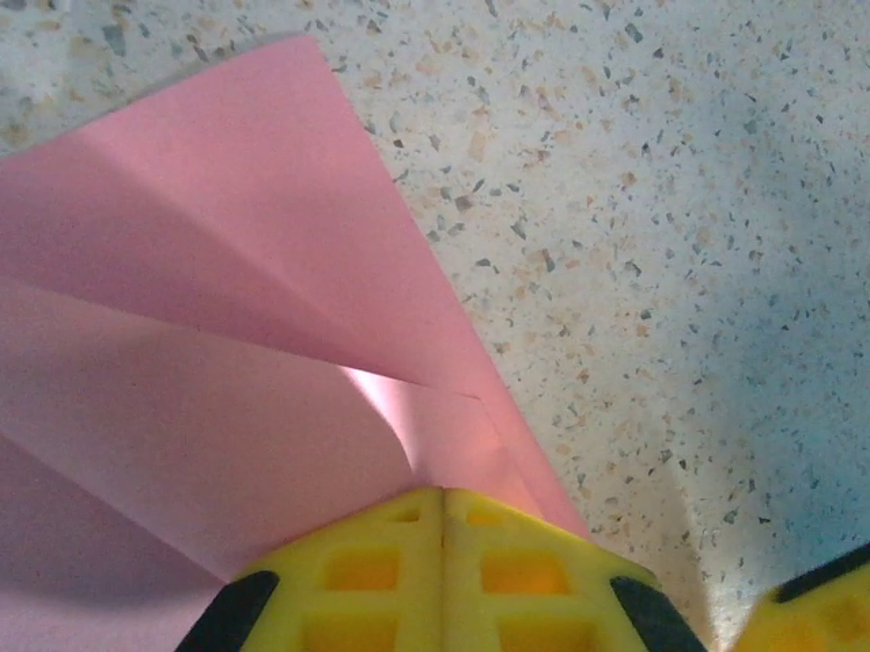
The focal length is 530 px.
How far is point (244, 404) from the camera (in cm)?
8.0
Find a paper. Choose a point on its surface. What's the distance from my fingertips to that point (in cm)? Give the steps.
Where the fingertips would meet: at (442, 519), depth ~ 9.3 cm
Paper: at (242, 356), depth ~ 8.1 cm
Forward = object depth - fingertip depth = 8.1 - 9.3 = -1.2 cm
Right of the fingertips ~ -3.1 cm
Down from the fingertips ~ -2.9 cm
Distance = sqrt(forward**2 + right**2 + down**2) = sqrt((-1.2)**2 + (-3.1)**2 + (-2.9)**2) = 4.4 cm
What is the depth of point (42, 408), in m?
0.070
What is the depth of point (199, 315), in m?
0.078
